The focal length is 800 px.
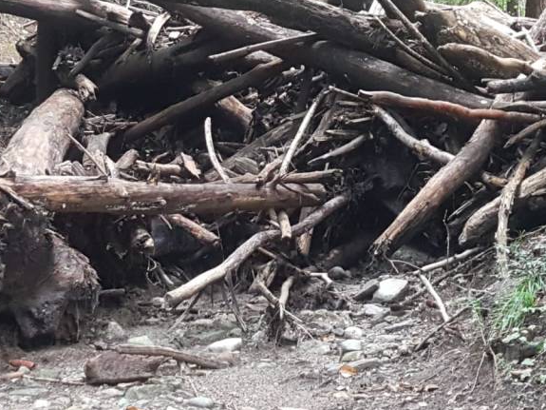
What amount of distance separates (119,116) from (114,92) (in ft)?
0.78

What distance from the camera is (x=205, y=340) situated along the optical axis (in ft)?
14.8

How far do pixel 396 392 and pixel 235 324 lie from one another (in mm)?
1332

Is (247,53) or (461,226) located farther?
(247,53)

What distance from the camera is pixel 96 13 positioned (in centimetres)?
680

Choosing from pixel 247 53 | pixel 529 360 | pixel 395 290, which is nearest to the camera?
pixel 529 360

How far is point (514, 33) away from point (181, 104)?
2.63 metres

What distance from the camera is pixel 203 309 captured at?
16.6ft

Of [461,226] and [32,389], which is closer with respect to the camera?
[32,389]

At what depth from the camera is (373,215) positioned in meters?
5.88

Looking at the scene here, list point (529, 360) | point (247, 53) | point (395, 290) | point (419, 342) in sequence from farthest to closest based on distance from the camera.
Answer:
point (247, 53) > point (395, 290) > point (419, 342) > point (529, 360)

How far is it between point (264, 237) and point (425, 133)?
1.56 m

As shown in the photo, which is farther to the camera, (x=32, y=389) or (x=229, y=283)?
(x=229, y=283)

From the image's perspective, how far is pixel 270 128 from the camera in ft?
21.6

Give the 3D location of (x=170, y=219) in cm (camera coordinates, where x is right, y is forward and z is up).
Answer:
(-66, 506, -9)

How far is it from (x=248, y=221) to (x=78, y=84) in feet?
7.75

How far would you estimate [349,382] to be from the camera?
387 cm

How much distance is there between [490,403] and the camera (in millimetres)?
3322

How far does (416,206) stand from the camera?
16.2ft

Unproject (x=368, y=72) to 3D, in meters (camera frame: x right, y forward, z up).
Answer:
(0.71, 5.92, 0.98)

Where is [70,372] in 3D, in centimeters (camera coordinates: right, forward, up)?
(-101, 396, -84)

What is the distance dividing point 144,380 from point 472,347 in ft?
5.05

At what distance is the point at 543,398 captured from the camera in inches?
123
